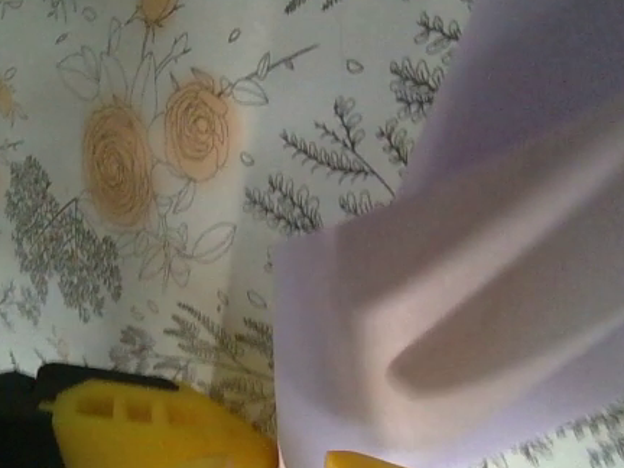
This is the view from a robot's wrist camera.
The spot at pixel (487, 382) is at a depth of 11 cm.
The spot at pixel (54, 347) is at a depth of 23 cm.
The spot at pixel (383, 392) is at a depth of 13 cm.
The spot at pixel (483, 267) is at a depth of 11 cm.
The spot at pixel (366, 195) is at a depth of 12 cm.
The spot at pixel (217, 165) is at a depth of 15 cm.
